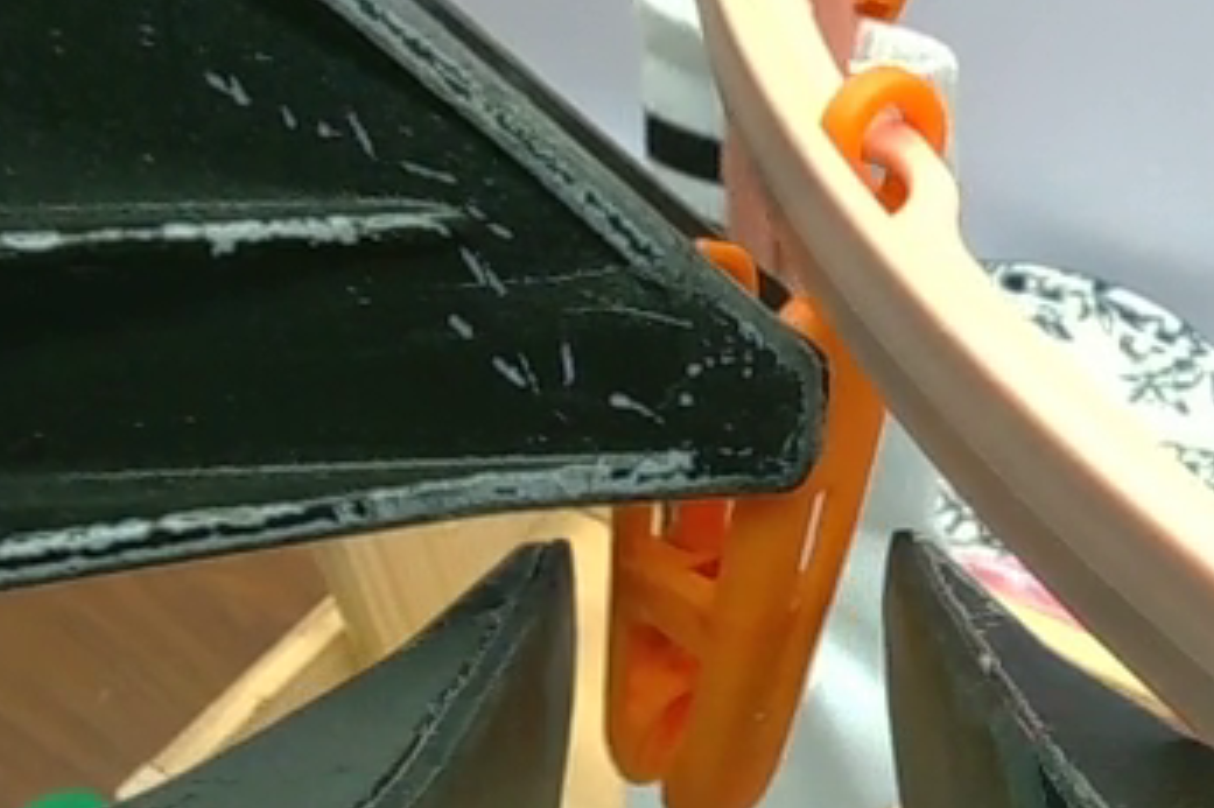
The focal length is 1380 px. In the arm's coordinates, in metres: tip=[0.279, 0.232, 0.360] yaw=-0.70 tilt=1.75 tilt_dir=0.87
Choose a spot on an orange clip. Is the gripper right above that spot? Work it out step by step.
Orange clip: pixel (722, 582)
Where the gripper would land: (725, 568)
Gap right in the image ≈ 0.000 m
Gap up in the image ≈ -0.011 m
Image right, in the arm's axes = (cos(yaw), sin(yaw)) = (cos(-0.70), sin(-0.70)) = (0.765, -0.644)
Image up, in the arm's axes = (-sin(yaw), cos(yaw)) = (0.644, 0.765)
Move = gap right × image right + gap up × image up = 0.000 × (0.765, -0.644) + (-0.011) × (0.644, 0.765) = (-0.007, -0.008) m
New position = tip + move = (0.279, 0.232) + (-0.007, -0.008) = (0.272, 0.224) m
Length of the move = √((-0.007)² + (-0.008)²) = 0.011 m
Lined up (within 0.02 m)? 0.011 < 0.02, so yes
